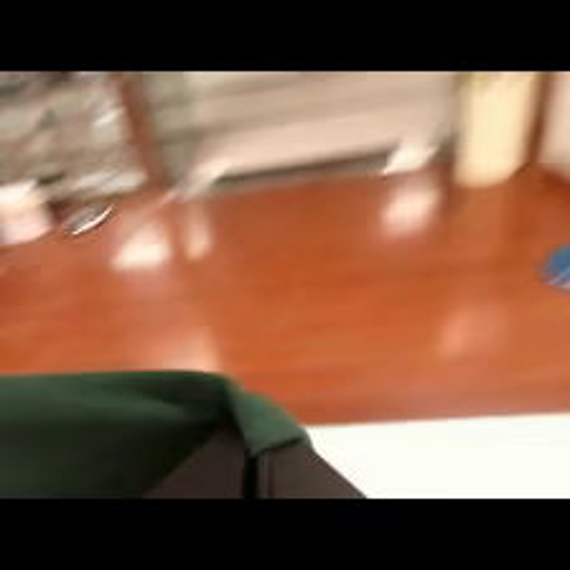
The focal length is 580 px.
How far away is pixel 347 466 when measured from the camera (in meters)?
0.78
